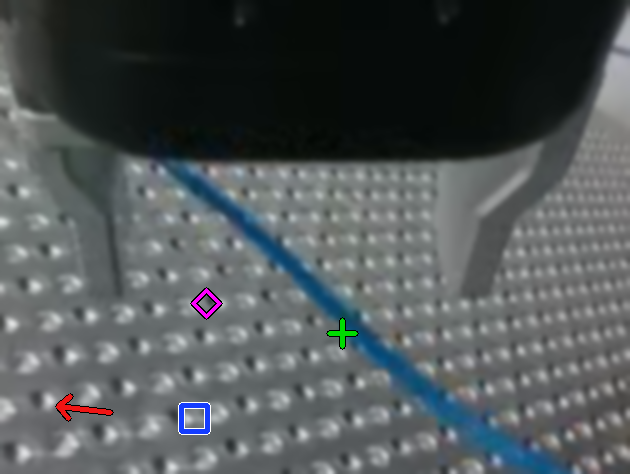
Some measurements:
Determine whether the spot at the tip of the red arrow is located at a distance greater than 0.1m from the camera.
Yes.
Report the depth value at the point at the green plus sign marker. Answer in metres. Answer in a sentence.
That's 0.358m.
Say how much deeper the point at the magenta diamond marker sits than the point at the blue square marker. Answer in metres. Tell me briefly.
0.043m more distance.
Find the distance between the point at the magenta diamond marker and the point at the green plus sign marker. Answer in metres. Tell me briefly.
Best guess: 0.061m.
